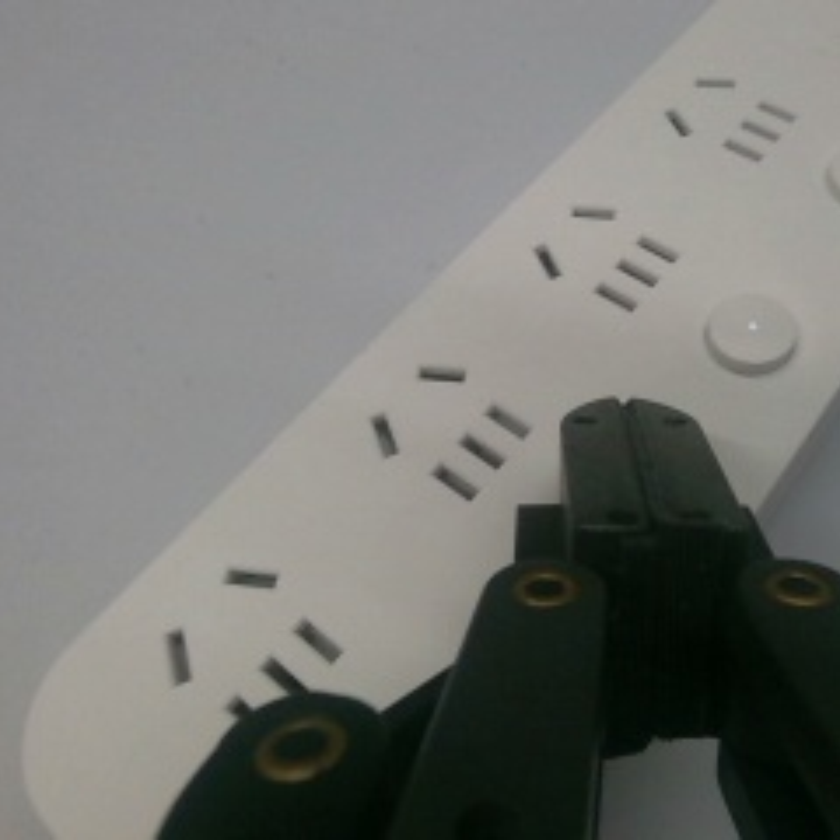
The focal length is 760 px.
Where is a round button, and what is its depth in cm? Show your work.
Location: (754, 330)
Opposite edges: (708, 334), (796, 334)
Size in pixels = 796 - 708 = 88 px
Real size ≈ 1.4 cm
Distance = focal length * real size / size in pixels = 760 * 1.4 / 88 = 12.1 cm
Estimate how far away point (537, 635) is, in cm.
6.5
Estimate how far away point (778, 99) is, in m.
0.151
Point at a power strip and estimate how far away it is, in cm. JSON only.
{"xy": [691, 271], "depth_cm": 13.1}
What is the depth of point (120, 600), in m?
0.109
